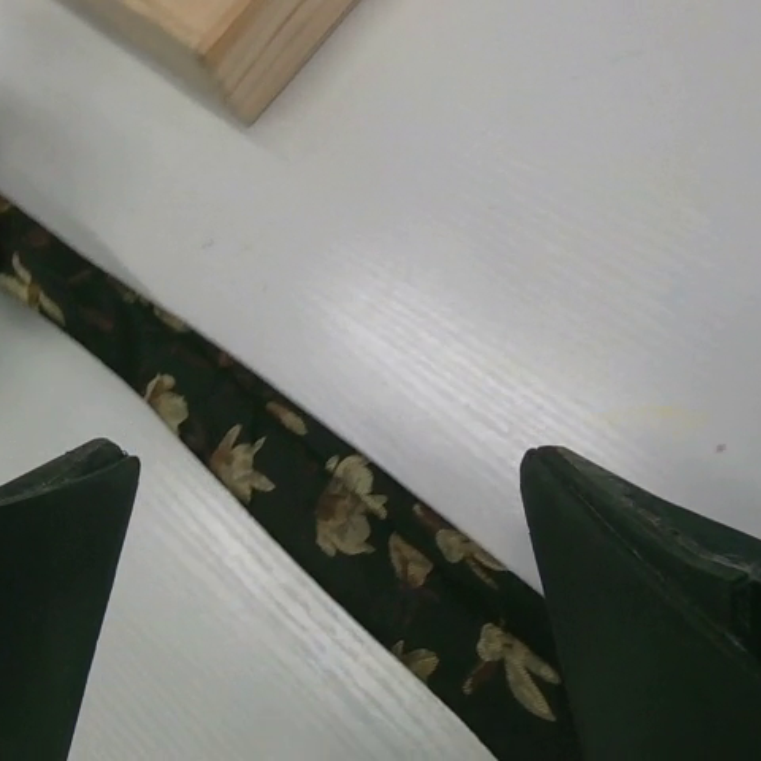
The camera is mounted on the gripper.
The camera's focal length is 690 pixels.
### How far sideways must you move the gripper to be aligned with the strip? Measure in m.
0.037 m right

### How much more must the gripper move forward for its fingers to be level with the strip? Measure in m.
0.009 m

